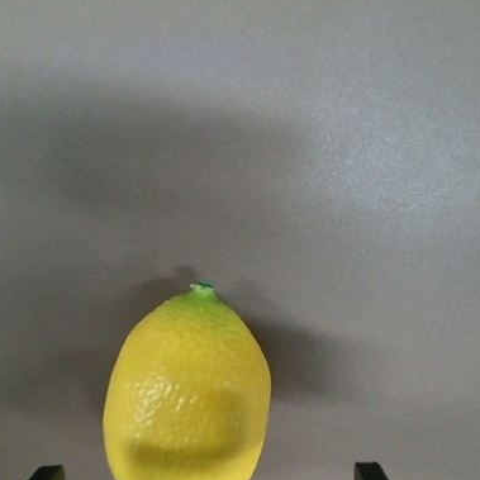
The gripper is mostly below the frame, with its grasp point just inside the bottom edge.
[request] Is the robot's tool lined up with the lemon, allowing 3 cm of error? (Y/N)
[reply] Y
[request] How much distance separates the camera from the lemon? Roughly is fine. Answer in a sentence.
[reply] Measured from the camera, the lemon is 17 cm away.
